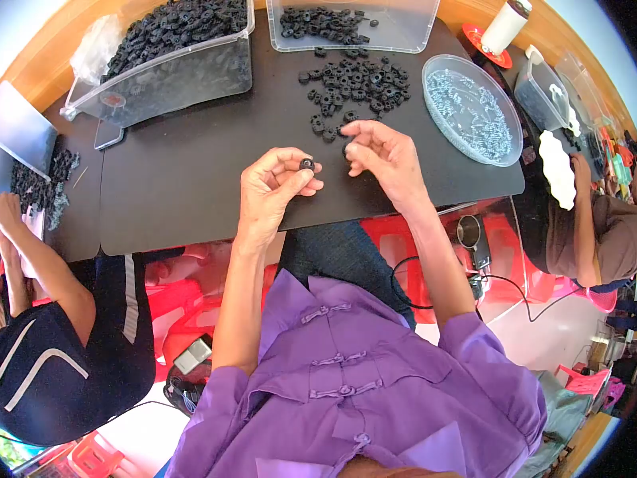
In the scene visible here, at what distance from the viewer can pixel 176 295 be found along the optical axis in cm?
89.2

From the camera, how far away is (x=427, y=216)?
10.26 inches

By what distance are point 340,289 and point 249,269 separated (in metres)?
0.199

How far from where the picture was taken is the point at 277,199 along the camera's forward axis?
0.839 ft

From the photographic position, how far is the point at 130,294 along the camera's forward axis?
491 millimetres

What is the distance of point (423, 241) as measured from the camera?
0.286 metres

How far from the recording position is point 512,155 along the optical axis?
32.9 cm

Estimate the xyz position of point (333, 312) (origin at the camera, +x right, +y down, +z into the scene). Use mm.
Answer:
(27, 127, 412)

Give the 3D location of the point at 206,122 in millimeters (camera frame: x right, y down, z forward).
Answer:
(-190, -200, 351)

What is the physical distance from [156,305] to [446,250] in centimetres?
99.2

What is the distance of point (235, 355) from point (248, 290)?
0.341ft

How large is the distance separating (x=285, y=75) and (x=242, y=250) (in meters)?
0.304

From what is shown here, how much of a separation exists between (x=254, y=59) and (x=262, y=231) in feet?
1.067

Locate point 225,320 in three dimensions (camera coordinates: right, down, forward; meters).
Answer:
(-0.119, 0.108, 0.289)

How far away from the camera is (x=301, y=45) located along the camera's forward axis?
334mm

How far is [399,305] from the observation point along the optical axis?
0.445 m

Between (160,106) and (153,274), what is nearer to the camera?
(160,106)

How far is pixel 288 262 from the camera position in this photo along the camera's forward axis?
47.9cm

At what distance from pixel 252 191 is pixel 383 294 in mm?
310
